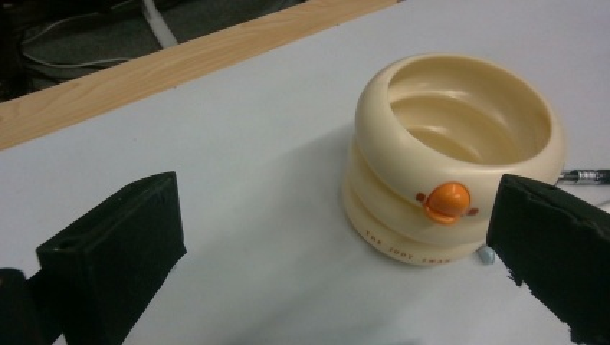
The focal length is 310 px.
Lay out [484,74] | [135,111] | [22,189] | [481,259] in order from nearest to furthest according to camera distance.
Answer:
[484,74]
[481,259]
[22,189]
[135,111]

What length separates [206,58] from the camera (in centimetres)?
35.9

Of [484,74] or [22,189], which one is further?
[22,189]

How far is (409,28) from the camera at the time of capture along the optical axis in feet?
1.203

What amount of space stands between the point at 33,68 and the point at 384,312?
5.499ft

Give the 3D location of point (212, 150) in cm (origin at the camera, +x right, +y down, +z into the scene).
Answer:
(-7.6, -1.9, 25.8)

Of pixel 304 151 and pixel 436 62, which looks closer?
pixel 436 62

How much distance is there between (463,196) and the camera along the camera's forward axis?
12.9cm

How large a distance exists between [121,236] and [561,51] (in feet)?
1.496

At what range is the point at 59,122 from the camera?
299 mm

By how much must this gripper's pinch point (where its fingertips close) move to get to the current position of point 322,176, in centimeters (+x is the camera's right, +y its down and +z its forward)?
(0.4, -0.5, 13.2)

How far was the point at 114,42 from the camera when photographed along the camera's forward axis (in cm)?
139.0

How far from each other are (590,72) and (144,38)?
1.581 metres

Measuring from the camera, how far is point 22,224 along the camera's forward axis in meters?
0.218

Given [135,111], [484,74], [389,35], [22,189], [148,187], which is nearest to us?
[148,187]

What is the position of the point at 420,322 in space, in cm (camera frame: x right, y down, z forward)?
(6.9, 9.0, 18.6)

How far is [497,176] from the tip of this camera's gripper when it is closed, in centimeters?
7.2

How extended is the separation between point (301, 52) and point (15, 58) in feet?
4.713

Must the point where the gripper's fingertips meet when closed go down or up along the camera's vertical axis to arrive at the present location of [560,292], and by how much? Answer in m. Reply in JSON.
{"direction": "down", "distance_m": 0.019}

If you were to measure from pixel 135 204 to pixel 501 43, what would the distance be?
1.361 feet

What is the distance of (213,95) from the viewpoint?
0.294m

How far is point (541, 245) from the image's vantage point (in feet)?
0.238

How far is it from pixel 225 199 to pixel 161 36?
1.402 meters

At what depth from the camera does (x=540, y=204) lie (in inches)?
2.84

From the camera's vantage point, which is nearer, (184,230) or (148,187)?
(148,187)

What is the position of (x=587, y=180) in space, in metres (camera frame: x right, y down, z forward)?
(0.218, 0.006, 0.239)

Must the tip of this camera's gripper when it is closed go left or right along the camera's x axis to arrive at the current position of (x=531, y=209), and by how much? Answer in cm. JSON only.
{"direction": "right", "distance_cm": 4.5}
